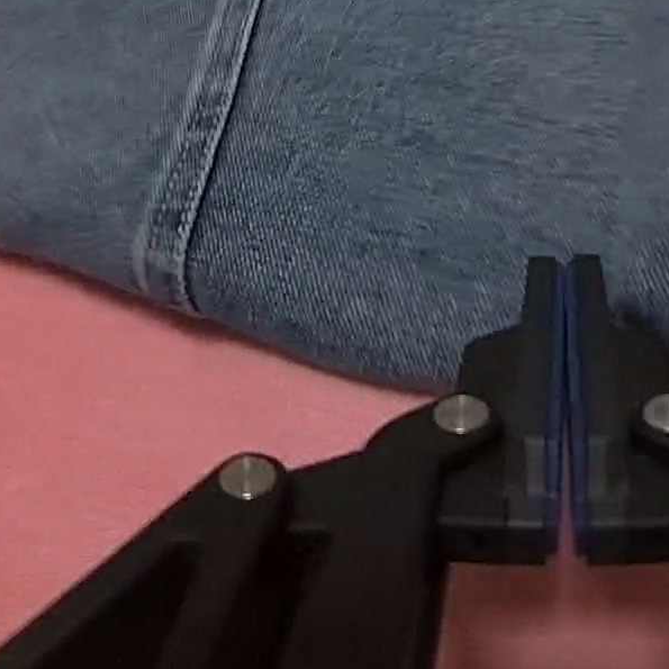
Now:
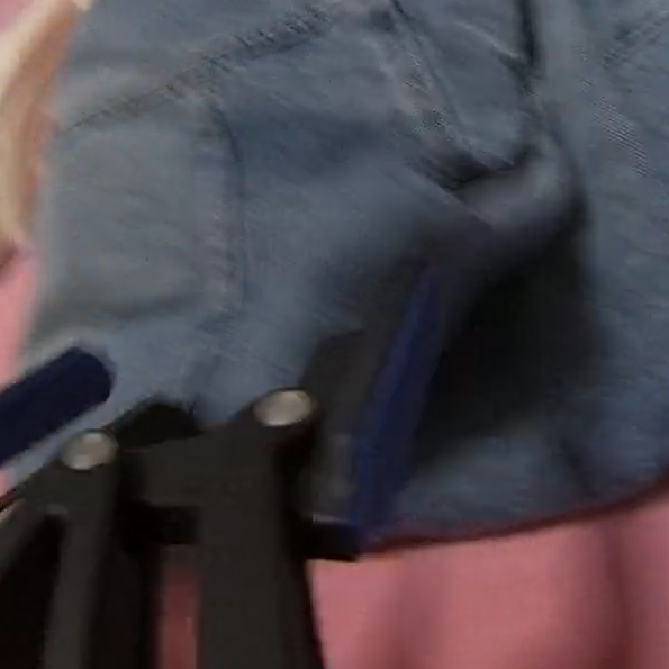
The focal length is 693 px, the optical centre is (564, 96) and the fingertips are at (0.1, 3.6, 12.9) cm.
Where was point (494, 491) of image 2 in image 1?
[386, 331]
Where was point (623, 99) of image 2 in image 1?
out of view
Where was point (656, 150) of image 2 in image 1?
out of view
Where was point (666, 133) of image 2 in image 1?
out of view
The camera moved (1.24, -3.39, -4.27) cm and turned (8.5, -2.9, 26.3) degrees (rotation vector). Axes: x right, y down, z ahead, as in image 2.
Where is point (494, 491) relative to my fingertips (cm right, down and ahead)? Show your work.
Match in image 1: (386, 331)
Lens distortion: too large to triangulate
Depth ≈ 15.5 cm
Right of the camera ≈ -1.8 cm
Down from the camera ≈ 10.1 cm
Offset = (right, down, depth) - fingertips = (-1.8, 10.1, 15.5) - (0.1, 3.6, 12.9) = (-1.9, 6.5, 2.6) cm
Would the fingertips close on that exact spot? no
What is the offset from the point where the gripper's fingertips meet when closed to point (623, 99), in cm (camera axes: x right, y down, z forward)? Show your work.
Match in image 1: out of view, so can't triangulate
Depth ≈ 20.7 cm
Right of the camera = (x - centre x) * depth / focal length = (623 - 564) * 20.7 / 693 = 1.8 cm
Down from the camera = (y - centre y) * depth / focal length = (99 - 96) * 20.7 / 693 = 0.1 cm
Offset = (right, down, depth) - fingertips = (1.8, 0.1, 20.7) - (0.1, 3.6, 12.9) = (1.7, -3.5, 7.8) cm
Would the fingertips close on that exact spot? no
